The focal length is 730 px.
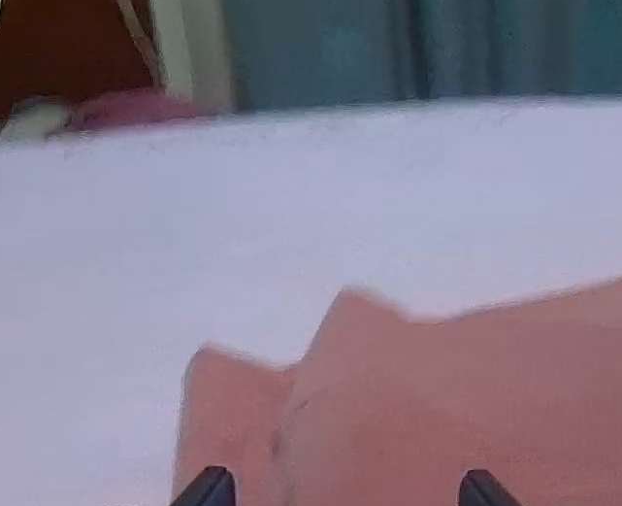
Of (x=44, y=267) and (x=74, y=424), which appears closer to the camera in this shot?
(x=74, y=424)

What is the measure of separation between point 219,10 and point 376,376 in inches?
46.15

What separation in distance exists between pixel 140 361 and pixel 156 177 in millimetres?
166

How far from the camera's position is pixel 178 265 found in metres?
0.31

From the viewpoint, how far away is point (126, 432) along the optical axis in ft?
0.72

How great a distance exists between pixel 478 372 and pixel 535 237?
0.342 feet

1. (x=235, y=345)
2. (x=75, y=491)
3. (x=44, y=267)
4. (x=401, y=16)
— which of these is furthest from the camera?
(x=401, y=16)

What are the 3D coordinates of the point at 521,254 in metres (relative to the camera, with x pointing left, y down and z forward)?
(-0.084, 0.000, 0.281)

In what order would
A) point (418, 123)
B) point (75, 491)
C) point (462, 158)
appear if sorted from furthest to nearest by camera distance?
point (418, 123) → point (462, 158) → point (75, 491)

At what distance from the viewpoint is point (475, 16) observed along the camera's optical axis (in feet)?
3.76

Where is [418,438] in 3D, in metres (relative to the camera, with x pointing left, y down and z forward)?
(-0.028, 0.048, 0.183)

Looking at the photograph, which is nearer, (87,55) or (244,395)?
(244,395)

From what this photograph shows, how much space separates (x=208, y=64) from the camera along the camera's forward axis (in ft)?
4.29

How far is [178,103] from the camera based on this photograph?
129.5cm

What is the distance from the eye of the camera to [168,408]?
228 millimetres

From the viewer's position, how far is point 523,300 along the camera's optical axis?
24.8cm

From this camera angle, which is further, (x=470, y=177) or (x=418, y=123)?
(x=418, y=123)

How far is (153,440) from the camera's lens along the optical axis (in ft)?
0.71

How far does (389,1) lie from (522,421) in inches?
41.88

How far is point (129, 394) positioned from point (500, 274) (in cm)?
14.5

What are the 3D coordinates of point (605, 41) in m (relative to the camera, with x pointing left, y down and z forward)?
(-0.490, -0.367, 1.117)

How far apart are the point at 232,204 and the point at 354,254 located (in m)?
0.08

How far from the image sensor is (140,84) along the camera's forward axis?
130.2cm
